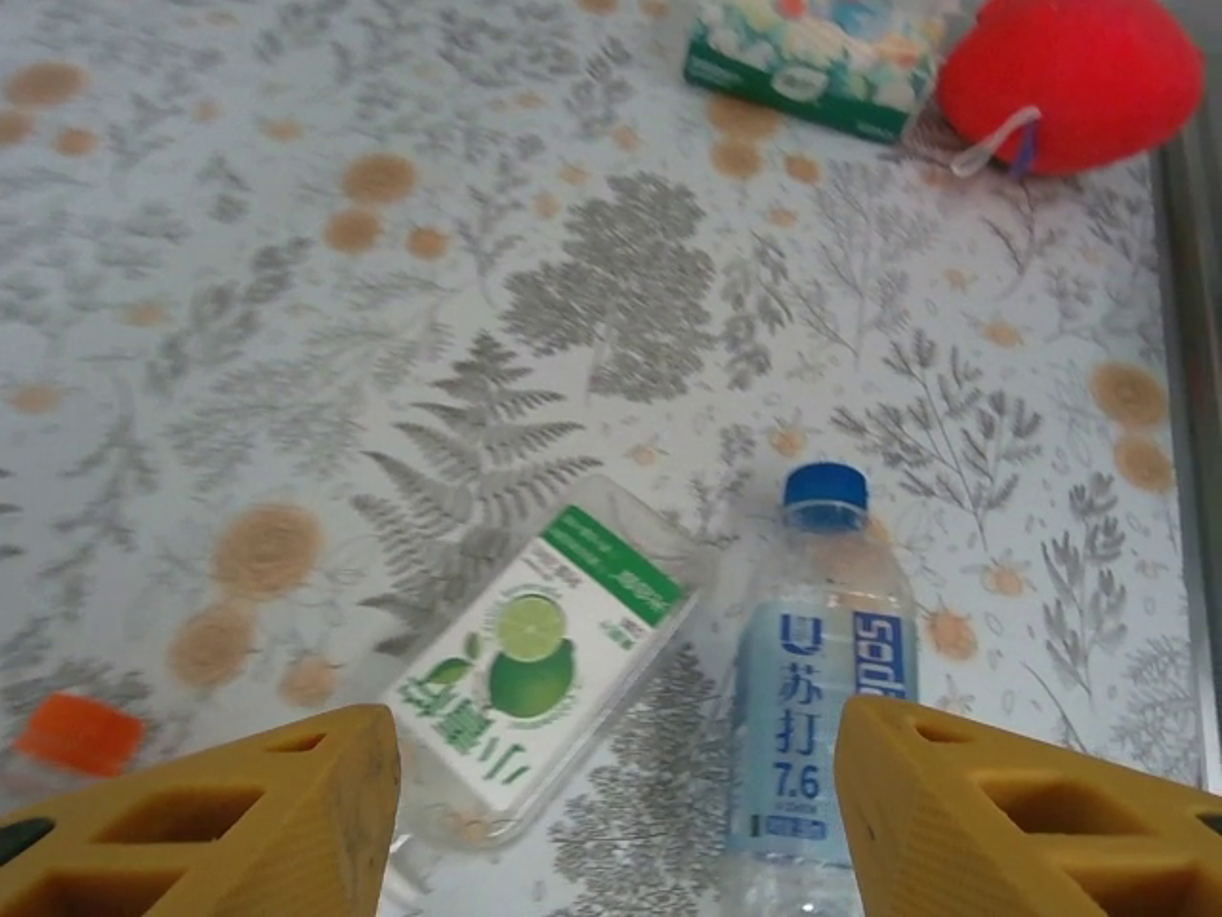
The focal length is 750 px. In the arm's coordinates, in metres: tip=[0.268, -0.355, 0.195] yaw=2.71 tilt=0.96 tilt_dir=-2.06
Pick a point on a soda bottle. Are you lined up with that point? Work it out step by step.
Soda bottle: pixel (825, 669)
Where the gripper would land if lowered straight down: (575, 832)
Error right in the image ≈ 0.075 m
Error up in the image ≈ 0.042 m
Image right, in the arm's axes = (cos(yaw), sin(yaw)) = (cos(2.71), sin(2.71)) = (-0.908, 0.418)
Image up, in the arm's axes = (-sin(yaw), cos(yaw)) = (-0.418, -0.908)
Move = error right × image right + error up × image up = 0.075 × (-0.908, 0.418) + 0.042 × (-0.418, -0.908) = (-0.086, -0.007) m
New position = tip + move = (0.268, -0.355) + (-0.086, -0.007) = (0.182, -0.362) m
Length of the move = √((-0.086)² + (-0.007)²) = 0.086 m
Lined up (within 0.02 m)? 0.086 ≥ 0.02, so no
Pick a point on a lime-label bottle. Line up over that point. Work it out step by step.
Lime-label bottle: pixel (526, 679)
Where the gripper would land if lowered straight down: (575, 832)
Error right in the image ≈ -0.018 m
Error up in the image ≈ 0.042 m
Image right, in the arm's axes = (cos(yaw), sin(yaw)) = (cos(2.71), sin(2.71)) = (-0.908, 0.418)
Image up, in the arm's axes = (-sin(yaw), cos(yaw)) = (-0.418, -0.908)
Move = error right × image right + error up × image up = -0.018 × (-0.908, 0.418) + 0.042 × (-0.418, -0.908) = (-0.001, -0.046) m
New position = tip + move = (0.268, -0.355) + (-0.001, -0.046) = (0.267, -0.401) m
Length of the move = √((-0.001)² + (-0.046)²) = 0.046 m
Lined up to begin with (within 0.02 m)? 0.046 ≥ 0.02, so no
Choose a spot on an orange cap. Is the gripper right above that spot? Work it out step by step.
Orange cap: pixel (77, 732)
Where the gripper would land if lowered straight down: (575, 832)
Error right in the image ≈ -0.151 m
Error up in the image ≈ 0.024 m
Image right, in the arm's axes = (cos(yaw), sin(yaw)) = (cos(2.71), sin(2.71)) = (-0.908, 0.418)
Image up, in the arm's axes = (-sin(yaw), cos(yaw)) = (-0.418, -0.908)
Move = error right × image right + error up × image up = -0.151 × (-0.908, 0.418) + 0.024 × (-0.418, -0.908) = (0.127, -0.085) m
New position = tip + move = (0.268, -0.355) + (0.127, -0.085) = (0.395, -0.440) m
Length of the move = √(0.127² + (-0.085)²) = 0.153 m
Lined up (within 0.02 m)? 0.153 ≥ 0.02, so no
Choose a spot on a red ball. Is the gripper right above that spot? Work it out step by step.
Red ball: pixel (1070, 77)
Where the gripper would land if lowered straight down: (575, 832)
Error right in the image ≈ 0.243 m
Error up in the image ≈ 0.337 m
Image right, in the arm's axes = (cos(yaw), sin(yaw)) = (cos(2.71), sin(2.71)) = (-0.908, 0.418)
Image up, in the arm's axes = (-sin(yaw), cos(yaw)) = (-0.418, -0.908)
Move = error right × image right + error up × image up = 0.243 × (-0.908, 0.418) + 0.337 × (-0.418, -0.908) = (-0.362, -0.204) m
New position = tip + move = (0.268, -0.355) + (-0.362, -0.204) = (-0.094, -0.559) m
Length of the move = √((-0.362)² + (-0.204)²) = 0.416 m
Lined up (within 0.02 m)? 0.416 ≥ 0.02, so no
